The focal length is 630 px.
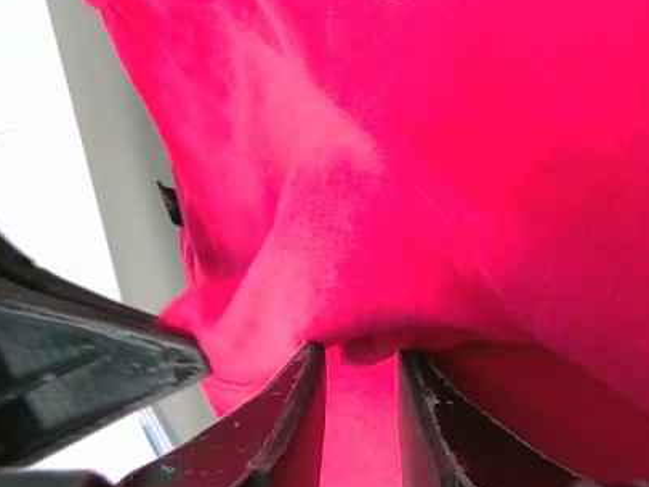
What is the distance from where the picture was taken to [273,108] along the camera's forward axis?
0.168 metres

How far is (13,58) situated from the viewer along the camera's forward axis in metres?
0.515

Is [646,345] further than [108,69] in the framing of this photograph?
No

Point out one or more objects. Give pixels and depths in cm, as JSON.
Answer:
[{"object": "cloth", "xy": [585, 119], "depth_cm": 8.8}]

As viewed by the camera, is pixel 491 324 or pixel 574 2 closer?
pixel 574 2

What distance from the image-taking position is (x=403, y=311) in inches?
4.82

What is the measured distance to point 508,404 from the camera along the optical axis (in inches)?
4.35

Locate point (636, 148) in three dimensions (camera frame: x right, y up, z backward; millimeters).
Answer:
(43, 13, -83)

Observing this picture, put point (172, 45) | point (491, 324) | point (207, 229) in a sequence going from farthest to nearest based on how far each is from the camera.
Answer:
1. point (207, 229)
2. point (172, 45)
3. point (491, 324)

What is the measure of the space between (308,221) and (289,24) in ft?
0.140

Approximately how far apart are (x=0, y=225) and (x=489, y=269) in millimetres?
546

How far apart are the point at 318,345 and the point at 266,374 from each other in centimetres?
6.3

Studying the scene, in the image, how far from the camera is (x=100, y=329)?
219mm

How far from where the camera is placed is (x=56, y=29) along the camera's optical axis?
0.447 meters

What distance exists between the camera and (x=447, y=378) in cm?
11.5

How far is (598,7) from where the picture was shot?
0.267ft

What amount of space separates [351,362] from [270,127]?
0.067 m

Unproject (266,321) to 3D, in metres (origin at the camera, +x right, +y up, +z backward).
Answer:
(-0.016, -0.021, -0.173)
